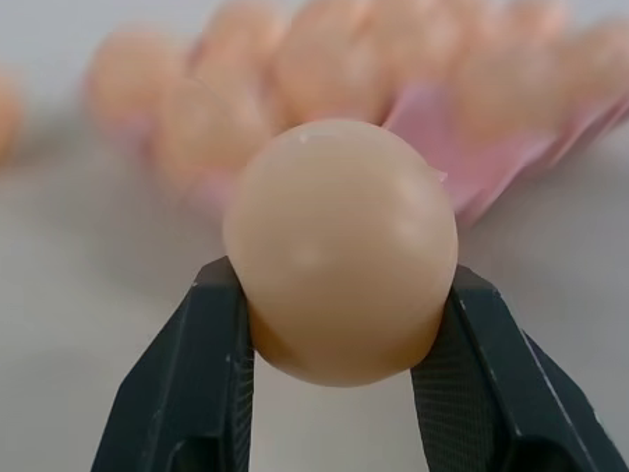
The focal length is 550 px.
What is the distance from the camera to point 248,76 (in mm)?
195

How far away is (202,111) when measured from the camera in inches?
6.85

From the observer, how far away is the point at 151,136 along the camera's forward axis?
18.8 centimetres

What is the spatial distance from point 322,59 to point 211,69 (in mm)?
43

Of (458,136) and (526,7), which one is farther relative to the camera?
(526,7)

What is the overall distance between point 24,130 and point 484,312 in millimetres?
208

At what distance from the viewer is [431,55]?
226 mm

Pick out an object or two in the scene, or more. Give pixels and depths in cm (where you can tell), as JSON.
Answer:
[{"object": "carton", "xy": [501, 157]}, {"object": "egg", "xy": [339, 249], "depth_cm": 7.3}]

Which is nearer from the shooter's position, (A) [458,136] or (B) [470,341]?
(B) [470,341]

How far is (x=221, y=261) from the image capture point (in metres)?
0.084

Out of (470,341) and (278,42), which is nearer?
(470,341)

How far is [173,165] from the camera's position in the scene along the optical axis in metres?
0.176

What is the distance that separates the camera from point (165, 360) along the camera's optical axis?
0.066 metres

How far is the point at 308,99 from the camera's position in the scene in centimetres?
20.3

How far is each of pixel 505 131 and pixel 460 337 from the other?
148 millimetres

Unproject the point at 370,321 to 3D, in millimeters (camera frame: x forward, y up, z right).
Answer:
(75, -12, 7)

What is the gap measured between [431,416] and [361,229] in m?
0.029

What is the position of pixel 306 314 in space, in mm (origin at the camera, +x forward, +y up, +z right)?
(76, -11, -1)
